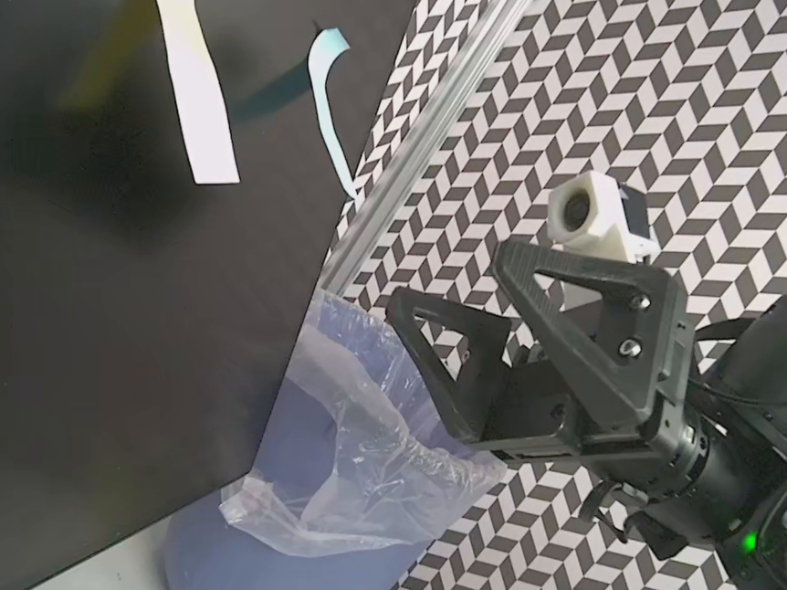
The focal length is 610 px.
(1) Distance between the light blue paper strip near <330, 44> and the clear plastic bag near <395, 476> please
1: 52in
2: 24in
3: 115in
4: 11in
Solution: 4
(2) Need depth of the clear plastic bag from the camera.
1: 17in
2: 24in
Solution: 1
